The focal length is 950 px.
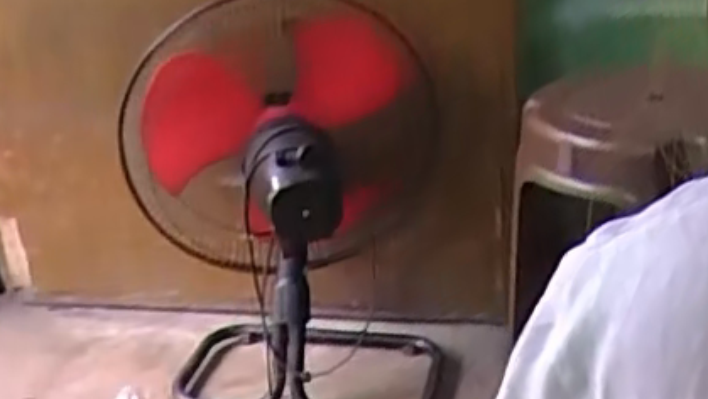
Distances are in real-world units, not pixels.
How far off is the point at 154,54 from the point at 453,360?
640 mm

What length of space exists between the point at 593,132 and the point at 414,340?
0.544 m

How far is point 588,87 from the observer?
1.153 meters

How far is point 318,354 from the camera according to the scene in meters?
1.480

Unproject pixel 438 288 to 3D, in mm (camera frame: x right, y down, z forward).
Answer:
(146, 154, 1639)

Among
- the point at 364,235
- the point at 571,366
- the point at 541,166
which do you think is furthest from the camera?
the point at 364,235

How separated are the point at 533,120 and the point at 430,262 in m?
0.497

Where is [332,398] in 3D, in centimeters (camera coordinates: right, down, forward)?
(-3.2, 29.0, 137.5)

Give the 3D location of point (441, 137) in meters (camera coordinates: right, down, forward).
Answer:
(0.131, -0.092, 1.419)

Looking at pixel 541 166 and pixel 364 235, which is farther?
pixel 364 235

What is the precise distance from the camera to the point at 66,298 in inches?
66.96

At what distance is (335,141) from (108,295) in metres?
0.734

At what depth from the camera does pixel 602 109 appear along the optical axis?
3.575 feet

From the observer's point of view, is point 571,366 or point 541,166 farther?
point 541,166

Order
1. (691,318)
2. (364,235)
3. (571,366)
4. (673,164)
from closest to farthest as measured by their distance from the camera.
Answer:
(691,318) → (571,366) → (673,164) → (364,235)

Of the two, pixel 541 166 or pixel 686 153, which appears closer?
pixel 686 153

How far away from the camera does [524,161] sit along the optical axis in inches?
45.75

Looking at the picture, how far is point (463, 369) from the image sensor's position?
1.451 meters

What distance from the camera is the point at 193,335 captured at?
1.547 metres

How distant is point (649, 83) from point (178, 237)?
674mm

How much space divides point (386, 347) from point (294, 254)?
0.268m

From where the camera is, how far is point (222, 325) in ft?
5.148

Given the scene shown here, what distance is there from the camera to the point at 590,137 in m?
1.054
